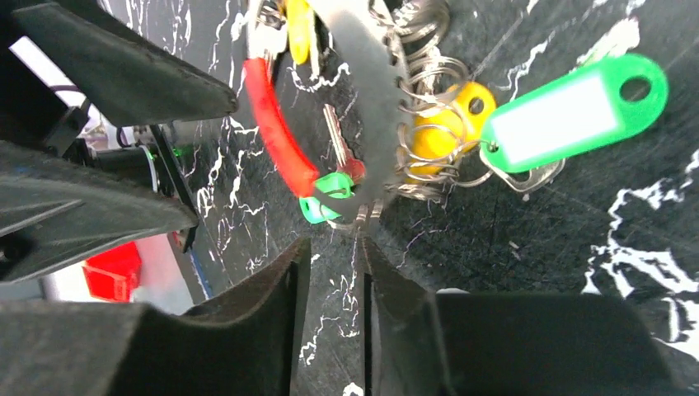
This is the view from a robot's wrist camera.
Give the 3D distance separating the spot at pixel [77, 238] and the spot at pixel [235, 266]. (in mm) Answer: Around 181 millimeters.
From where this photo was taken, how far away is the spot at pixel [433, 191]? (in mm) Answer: 142 millimeters or so.
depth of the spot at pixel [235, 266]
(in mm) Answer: About 310 millimeters from the camera.
